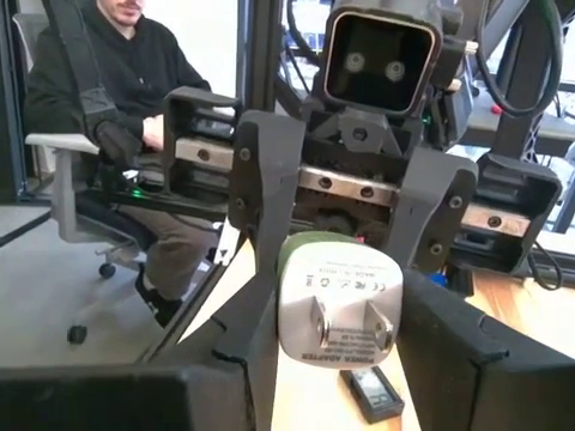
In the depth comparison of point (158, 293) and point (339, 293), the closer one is point (339, 293).
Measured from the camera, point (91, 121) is 62.7 cm away.
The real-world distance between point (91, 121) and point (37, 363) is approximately 113.3 cm.
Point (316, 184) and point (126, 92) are 127.3 cm apart.
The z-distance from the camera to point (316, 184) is 18.3 cm.
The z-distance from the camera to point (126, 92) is 127.4 cm.
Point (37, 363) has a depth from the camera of 136.7 cm.
